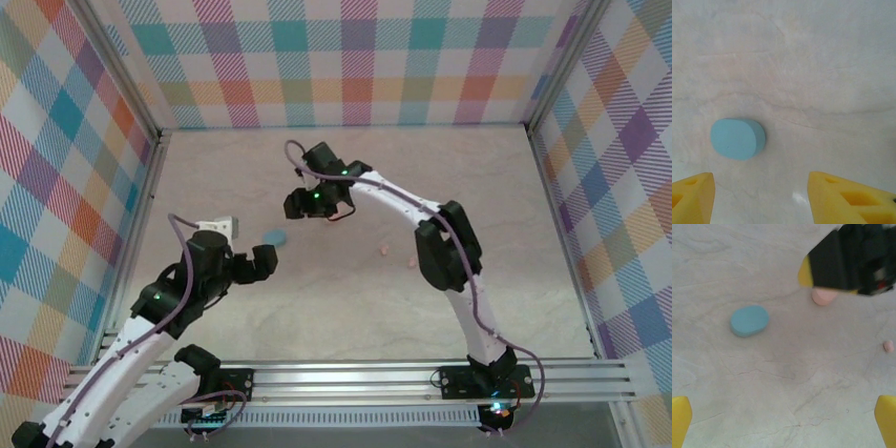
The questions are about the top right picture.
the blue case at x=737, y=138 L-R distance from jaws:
Left: 2.1 centimeters
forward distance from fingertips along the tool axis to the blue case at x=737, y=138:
8.2 centimeters
